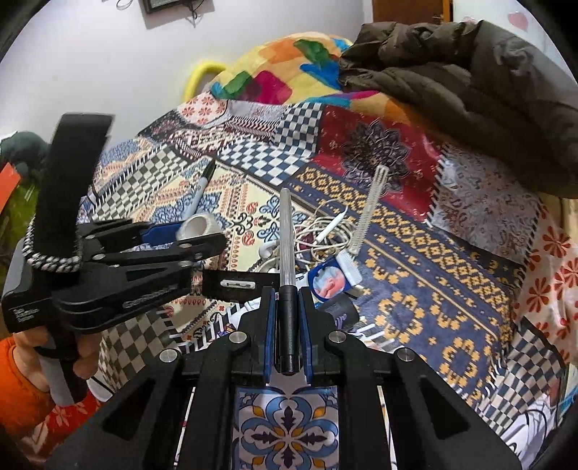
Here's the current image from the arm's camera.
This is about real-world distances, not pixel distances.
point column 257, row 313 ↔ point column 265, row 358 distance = 2.7 centimetres
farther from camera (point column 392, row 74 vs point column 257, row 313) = point column 392, row 74
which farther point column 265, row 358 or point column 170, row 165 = point column 170, row 165
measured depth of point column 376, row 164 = 28.7 centimetres
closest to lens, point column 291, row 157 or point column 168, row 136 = point column 291, row 157
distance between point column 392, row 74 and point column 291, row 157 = 20.5 centimetres
